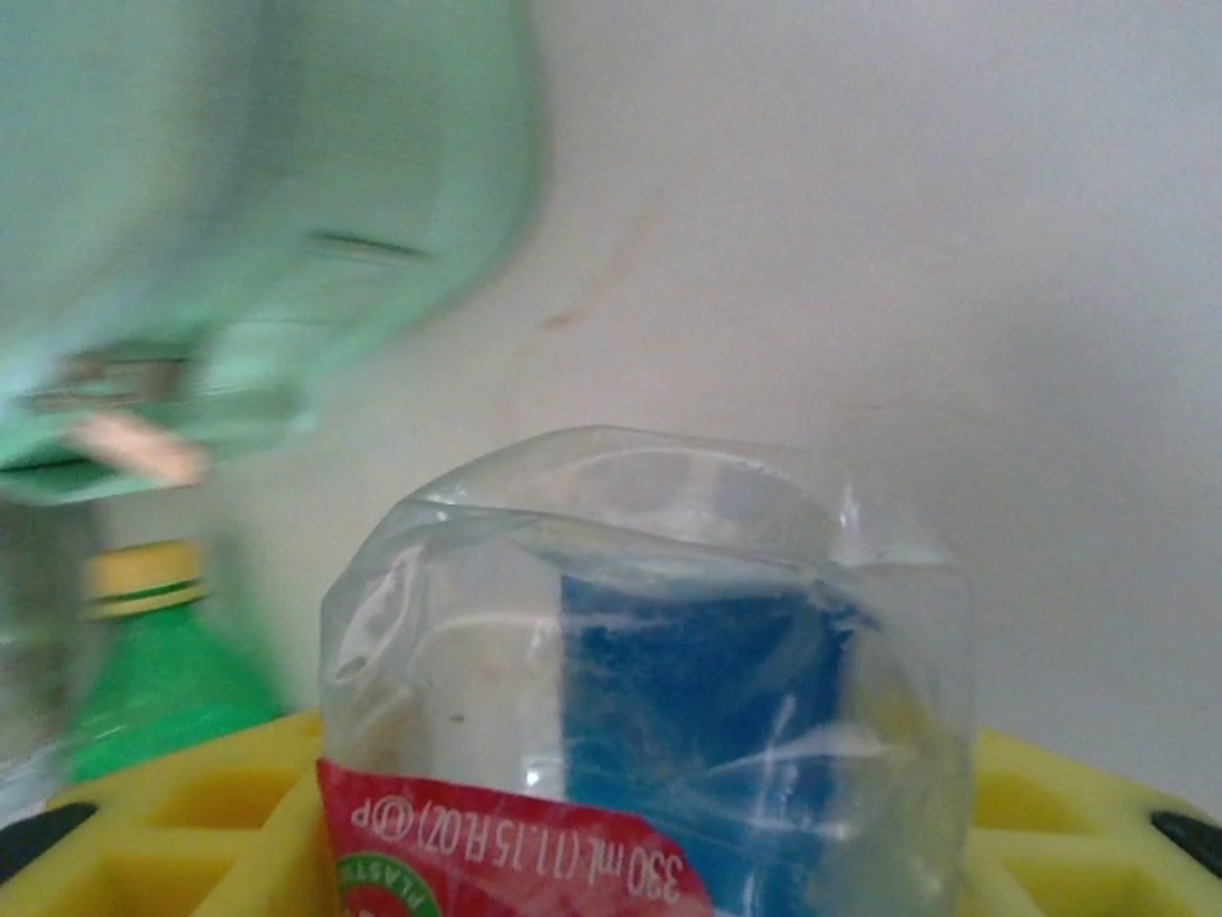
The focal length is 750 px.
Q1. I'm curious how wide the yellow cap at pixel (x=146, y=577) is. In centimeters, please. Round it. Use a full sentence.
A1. Measured across, the yellow cap at pixel (x=146, y=577) comes to 2 cm.

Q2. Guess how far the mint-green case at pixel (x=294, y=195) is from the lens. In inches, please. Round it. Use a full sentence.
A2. The mint-green case at pixel (x=294, y=195) is at a depth of 5 in.

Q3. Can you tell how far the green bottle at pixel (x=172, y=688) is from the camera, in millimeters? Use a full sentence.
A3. The green bottle at pixel (x=172, y=688) sits 231 mm from the camera.

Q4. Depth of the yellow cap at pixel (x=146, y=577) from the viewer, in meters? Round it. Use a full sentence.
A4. The yellow cap at pixel (x=146, y=577) has a depth from the camera of 0.23 m.

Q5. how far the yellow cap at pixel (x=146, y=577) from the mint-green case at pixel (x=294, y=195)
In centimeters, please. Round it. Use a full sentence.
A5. The vector from the yellow cap at pixel (x=146, y=577) to the mint-green case at pixel (x=294, y=195) has a length of 16 cm.

